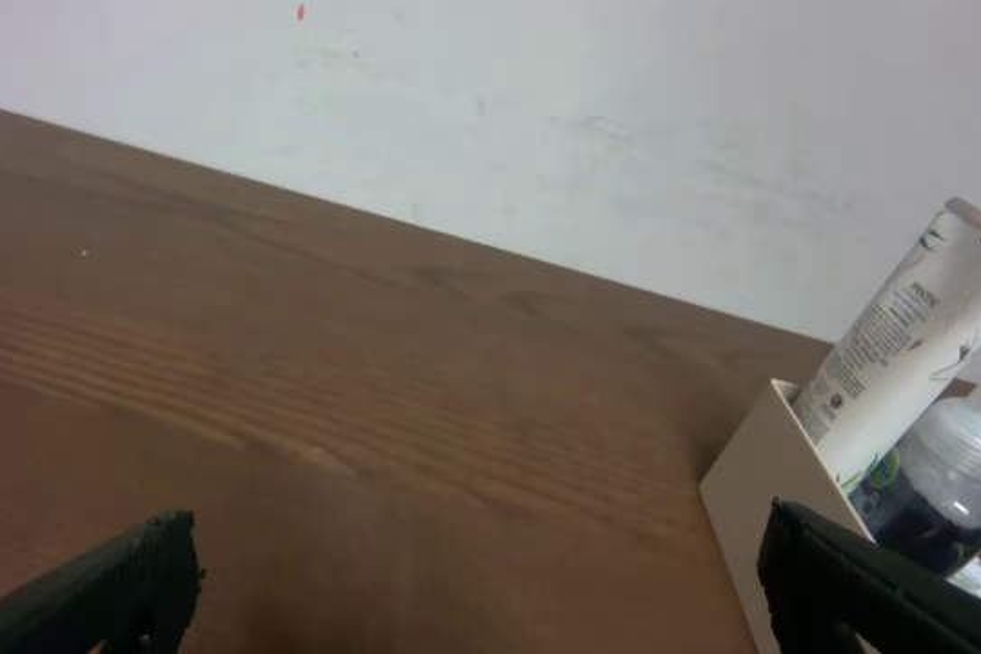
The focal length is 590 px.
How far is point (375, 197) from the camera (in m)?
0.60
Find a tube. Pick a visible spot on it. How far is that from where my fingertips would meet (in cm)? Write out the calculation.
Where the fingertips would meet: pixel (460, 536), depth ≈ 9.5 cm
Tube: pixel (969, 271), depth ≈ 26.9 cm
Ahead = object depth − fingertip depth = 26.9 − 9.5 = 17.4 cm
Right of the fingertips ≈ 23.3 cm
Down from the fingertips ≈ -6.0 cm
Straight-line distance = √(ahead² + right² + down²) = √(17.4² + 23.3² + (-6.0)²) = 29.7 cm
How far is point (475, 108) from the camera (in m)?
0.55
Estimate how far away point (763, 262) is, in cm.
60.7
